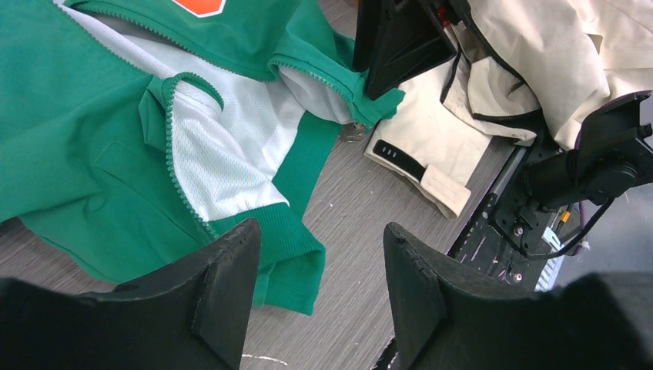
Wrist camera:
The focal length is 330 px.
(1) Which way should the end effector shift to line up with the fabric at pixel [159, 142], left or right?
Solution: From what I can see, left.
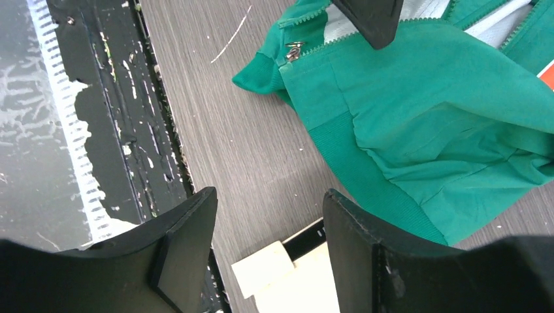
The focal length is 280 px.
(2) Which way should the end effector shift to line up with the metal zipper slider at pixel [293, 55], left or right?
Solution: From what I can see, right.
